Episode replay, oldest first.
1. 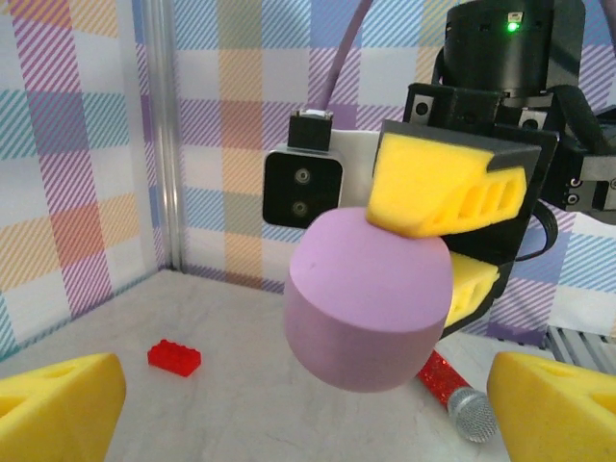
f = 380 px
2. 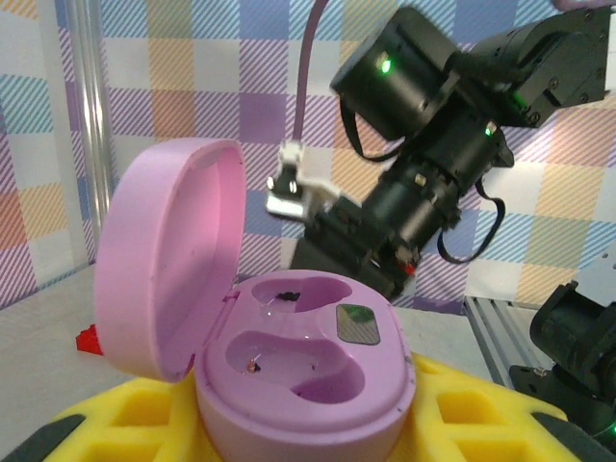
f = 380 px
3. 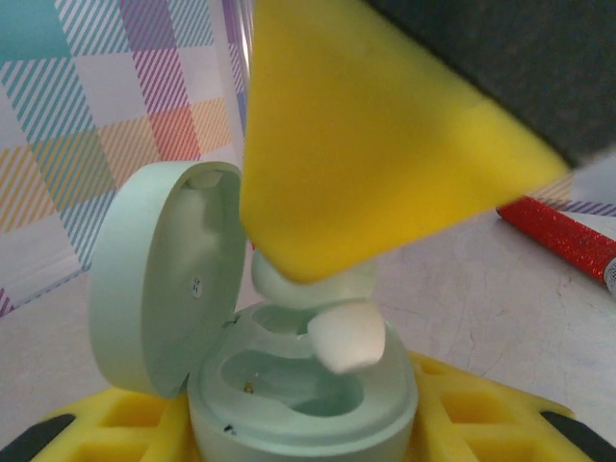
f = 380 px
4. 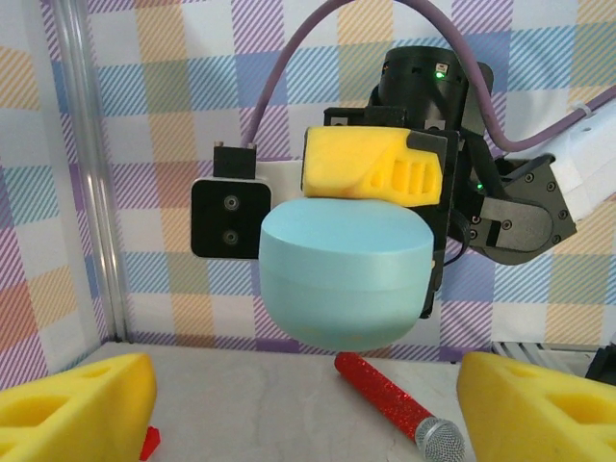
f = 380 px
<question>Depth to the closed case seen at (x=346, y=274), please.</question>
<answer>Around 2.8 inches</answer>
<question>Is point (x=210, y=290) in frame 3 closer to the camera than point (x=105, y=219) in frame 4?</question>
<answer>Yes</answer>
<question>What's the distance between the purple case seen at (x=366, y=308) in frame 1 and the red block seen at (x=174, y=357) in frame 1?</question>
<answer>Around 18.5 inches</answer>
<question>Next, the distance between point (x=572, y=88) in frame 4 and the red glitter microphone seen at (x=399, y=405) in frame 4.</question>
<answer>Around 21.1 inches</answer>
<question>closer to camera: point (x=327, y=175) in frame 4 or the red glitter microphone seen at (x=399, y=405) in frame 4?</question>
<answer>Point (x=327, y=175) in frame 4</answer>
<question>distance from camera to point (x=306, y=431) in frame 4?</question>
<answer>Around 18.9 inches</answer>
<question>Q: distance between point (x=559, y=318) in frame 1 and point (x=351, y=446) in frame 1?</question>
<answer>Around 17.5 inches</answer>
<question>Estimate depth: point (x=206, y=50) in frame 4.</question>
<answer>Around 25.7 inches</answer>
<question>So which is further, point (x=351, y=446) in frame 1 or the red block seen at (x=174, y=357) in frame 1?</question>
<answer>The red block seen at (x=174, y=357) in frame 1</answer>
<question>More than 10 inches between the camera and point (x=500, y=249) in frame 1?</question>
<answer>No</answer>
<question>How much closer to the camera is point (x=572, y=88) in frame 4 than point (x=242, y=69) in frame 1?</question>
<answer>4.4 inches</answer>
